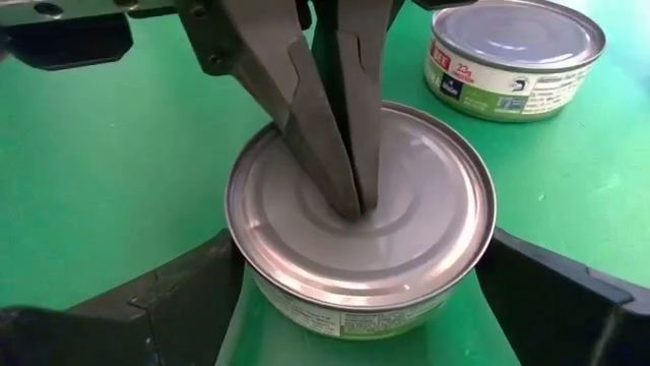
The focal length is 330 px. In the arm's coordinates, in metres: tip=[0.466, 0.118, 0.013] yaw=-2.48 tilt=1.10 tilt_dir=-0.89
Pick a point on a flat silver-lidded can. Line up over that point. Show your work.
Flat silver-lidded can: at (365, 222)
Spot straight below the gripper: (359, 240)
Error right in the image ~ 0.001 m
Error up in the image ~ -0.001 m
Image right, in the arm's axes = (cos(yaw), sin(yaw)) = (cos(-2.48), sin(-2.48)) = (-0.789, -0.614)
Image up, in the arm's axes = (-sin(yaw), cos(yaw)) = (0.614, -0.789)
Move = error right * image right + error up * image up = 0.001 * (-0.789, -0.614) + (-0.001) * (0.614, -0.789) = (-0.001, 0.000) m
New position = tip + move = (0.466, 0.118) + (-0.001, 0.000) = (0.465, 0.118) m
Length of the move = sqrt((-0.001)**2 + 0.000**2) = 0.001 m
Lined up already (within 0.02 m)? 0.001 < 0.02, so yes
